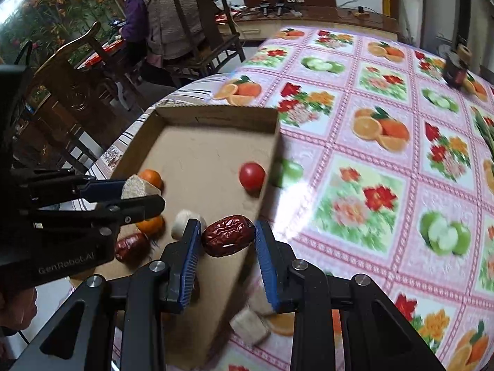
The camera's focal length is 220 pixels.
Query: With two side-by-side cameras at this spot, which would have the bigger pixel offset between views: the red tomato at pixel (x=252, y=174) or the wrinkled red date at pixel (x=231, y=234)?
Result: the wrinkled red date
Query: If a grayscale depth render shows close things white and distant things black, which would be whiter, the red tomato at pixel (x=252, y=174) or the wrinkled red date?
Result: the wrinkled red date
